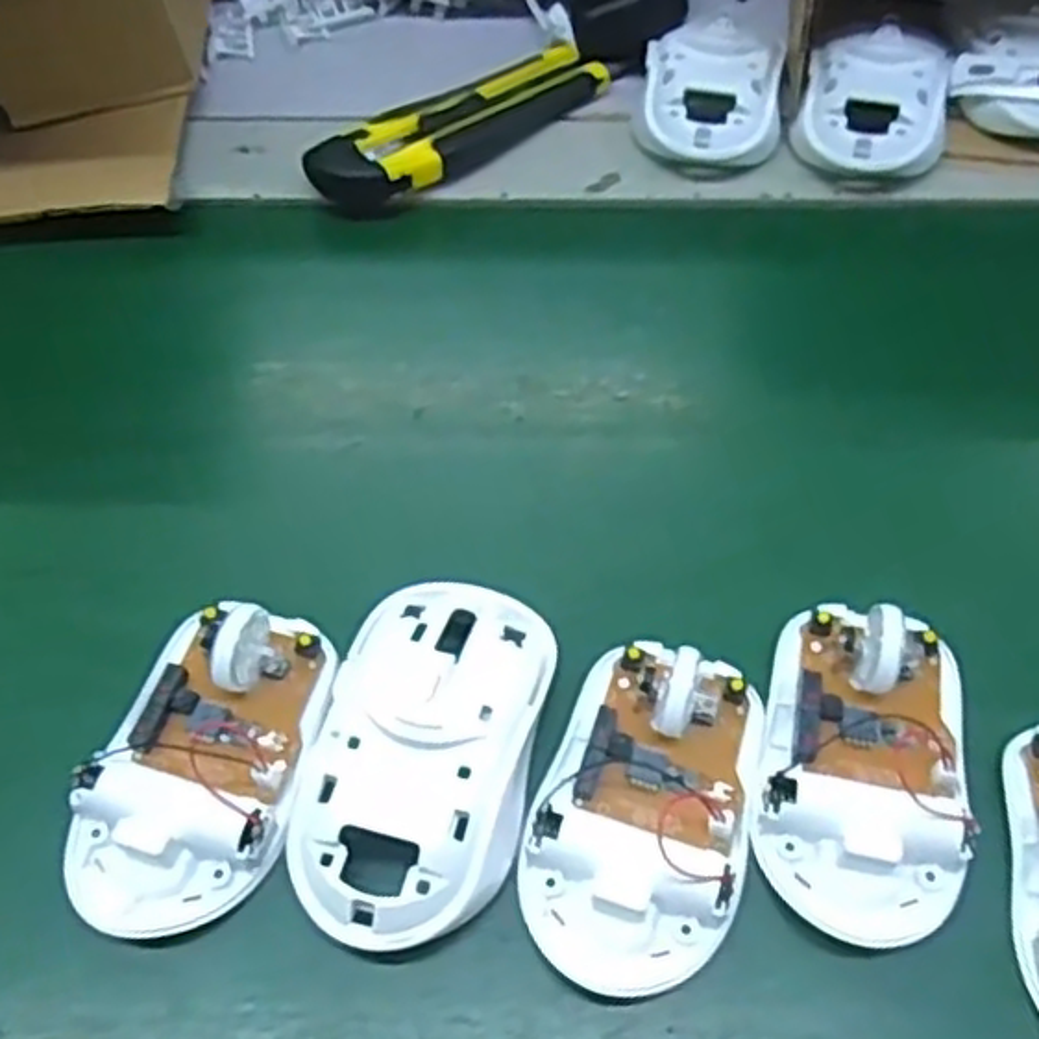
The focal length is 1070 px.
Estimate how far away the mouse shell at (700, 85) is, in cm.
44.8
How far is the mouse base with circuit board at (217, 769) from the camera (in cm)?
30.0
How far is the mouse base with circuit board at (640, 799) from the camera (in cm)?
29.1
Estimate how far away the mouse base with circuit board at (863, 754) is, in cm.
29.5
